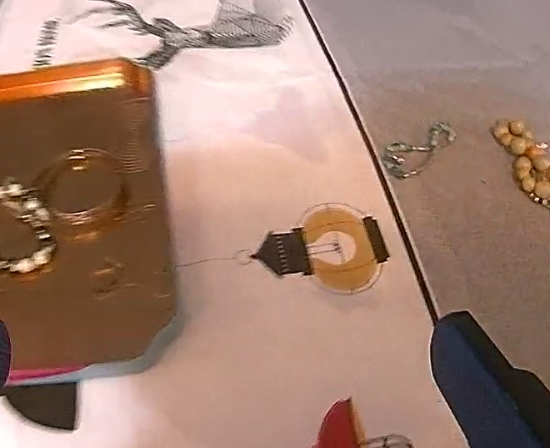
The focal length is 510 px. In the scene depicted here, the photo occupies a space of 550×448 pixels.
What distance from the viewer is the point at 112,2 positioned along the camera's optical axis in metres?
0.464

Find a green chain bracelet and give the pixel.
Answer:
(417, 148)

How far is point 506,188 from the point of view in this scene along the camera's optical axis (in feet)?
1.150

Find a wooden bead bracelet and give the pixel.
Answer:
(527, 159)

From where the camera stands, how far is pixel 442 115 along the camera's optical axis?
15.39 inches

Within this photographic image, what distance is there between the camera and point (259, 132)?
36.7 cm

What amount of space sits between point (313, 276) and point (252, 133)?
12.2 cm

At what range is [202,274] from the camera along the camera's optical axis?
29.6cm

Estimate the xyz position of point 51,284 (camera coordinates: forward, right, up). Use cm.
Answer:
(28.3, -13.1, -3.8)

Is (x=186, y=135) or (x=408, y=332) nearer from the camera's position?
(x=408, y=332)

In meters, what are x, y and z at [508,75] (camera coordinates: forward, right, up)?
(0.431, 0.222, 0.132)

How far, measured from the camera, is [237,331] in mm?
277

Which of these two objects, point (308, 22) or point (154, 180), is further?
point (308, 22)

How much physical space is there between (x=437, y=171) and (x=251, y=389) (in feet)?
0.663

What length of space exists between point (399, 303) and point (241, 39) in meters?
0.271

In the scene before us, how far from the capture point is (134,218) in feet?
1.034

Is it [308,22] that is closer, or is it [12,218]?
[12,218]

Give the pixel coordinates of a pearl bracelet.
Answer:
[15, 229]

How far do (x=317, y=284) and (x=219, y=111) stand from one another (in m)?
0.157

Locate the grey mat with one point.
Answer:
[517, 284]

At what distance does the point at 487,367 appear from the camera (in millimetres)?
91

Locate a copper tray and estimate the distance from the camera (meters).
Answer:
[91, 311], 0.276 meters
